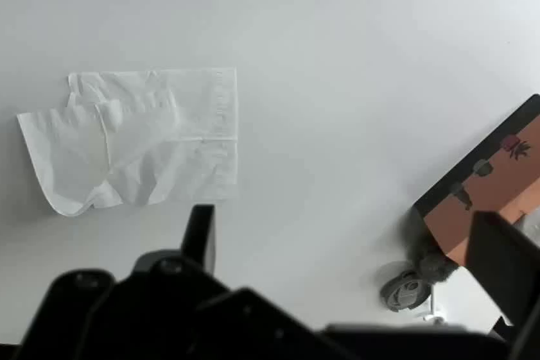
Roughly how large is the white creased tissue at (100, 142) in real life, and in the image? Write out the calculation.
True size ≈ 28.6 cm
Edge pixels: (26, 148), (238, 131)
Size in the image = sqrt((238 - 26)^2 + (148 - 131)^2) = 213 px
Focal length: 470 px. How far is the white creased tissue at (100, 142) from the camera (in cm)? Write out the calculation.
Depth = focal length * true size / size in the image = 470 * 28.6 / 213 = 63.1 cm
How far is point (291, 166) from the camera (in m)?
0.704
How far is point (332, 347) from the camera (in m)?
0.080
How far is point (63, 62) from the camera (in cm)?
59.3
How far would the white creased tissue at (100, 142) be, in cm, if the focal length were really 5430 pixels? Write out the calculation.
Depth = focal length * true size / size in the image = 5430 * 28.6 / 213 = 729.1 cm
